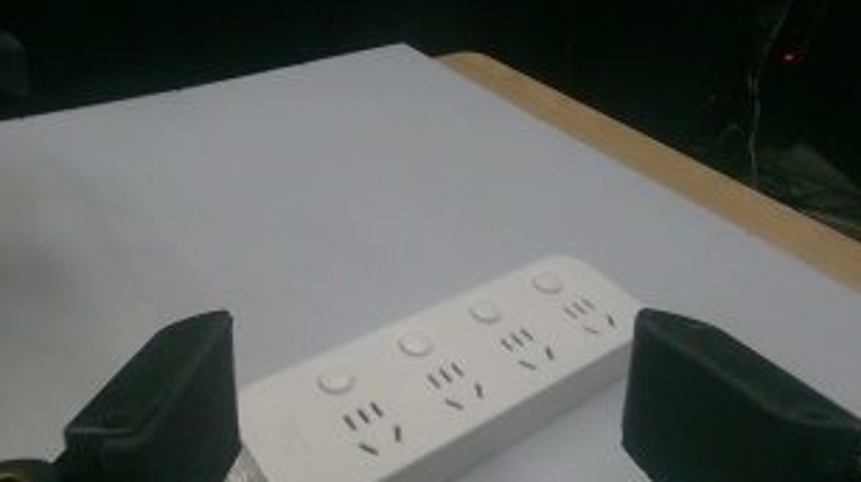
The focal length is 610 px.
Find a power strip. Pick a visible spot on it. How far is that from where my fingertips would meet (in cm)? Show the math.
Where the fingertips would meet: at (414, 346), depth ~ 11.2 cm
Power strip: at (391, 413), depth ~ 24.9 cm
Ahead = object depth - fingertip depth = 24.9 - 11.2 = 13.7 cm
Right of the fingertips ~ 0.1 cm
Down from the fingertips ~ 3.5 cm
Distance = sqrt(ahead**2 + right**2 + down**2) = sqrt(13.7**2 + 0.1**2 + 3.5**2) = 14.1 cm
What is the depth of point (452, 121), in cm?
52.8
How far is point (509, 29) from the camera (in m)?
1.413
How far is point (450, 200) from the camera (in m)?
0.433
